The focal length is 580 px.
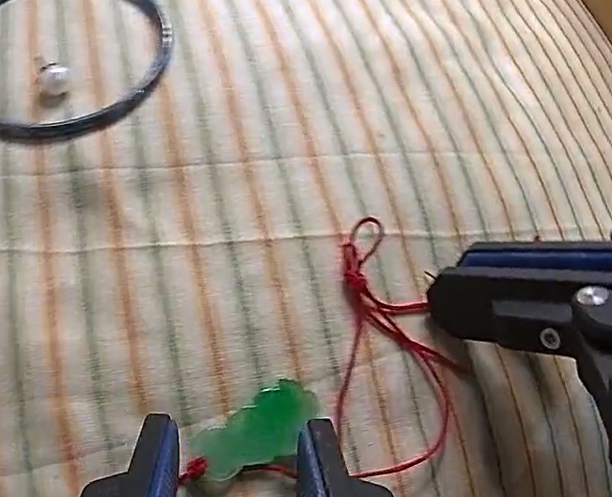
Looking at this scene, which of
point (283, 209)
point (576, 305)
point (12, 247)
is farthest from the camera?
point (283, 209)

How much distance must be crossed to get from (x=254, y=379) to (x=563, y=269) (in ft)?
0.258

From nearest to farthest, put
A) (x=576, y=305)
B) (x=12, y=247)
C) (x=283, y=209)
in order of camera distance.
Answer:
1. (x=576, y=305)
2. (x=12, y=247)
3. (x=283, y=209)

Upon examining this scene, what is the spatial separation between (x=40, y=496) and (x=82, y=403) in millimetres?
24

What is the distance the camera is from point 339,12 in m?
0.190

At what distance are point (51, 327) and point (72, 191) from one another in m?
0.037

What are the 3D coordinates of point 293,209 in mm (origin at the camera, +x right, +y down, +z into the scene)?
(-3, -10, 153)

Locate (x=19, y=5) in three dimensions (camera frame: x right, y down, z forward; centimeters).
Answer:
(-9.1, -8.2, 16.2)

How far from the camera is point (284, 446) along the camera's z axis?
0.414 feet

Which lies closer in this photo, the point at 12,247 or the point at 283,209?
the point at 12,247

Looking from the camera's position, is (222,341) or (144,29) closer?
(222,341)

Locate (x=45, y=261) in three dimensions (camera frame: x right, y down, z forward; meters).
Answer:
(-0.063, 0.003, 0.131)

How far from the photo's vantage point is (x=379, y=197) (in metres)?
0.160

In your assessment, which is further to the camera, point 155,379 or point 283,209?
point 283,209

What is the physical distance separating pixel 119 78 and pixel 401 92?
0.087 m

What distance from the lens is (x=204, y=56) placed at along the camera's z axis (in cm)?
16.8

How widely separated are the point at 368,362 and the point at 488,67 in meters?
0.121

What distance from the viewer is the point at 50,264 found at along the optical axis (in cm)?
13.1

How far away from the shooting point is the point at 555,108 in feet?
0.647

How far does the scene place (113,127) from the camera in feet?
0.495

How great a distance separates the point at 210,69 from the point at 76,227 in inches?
2.52

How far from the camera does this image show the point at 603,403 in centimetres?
8.7

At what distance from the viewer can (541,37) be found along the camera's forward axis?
0.704ft
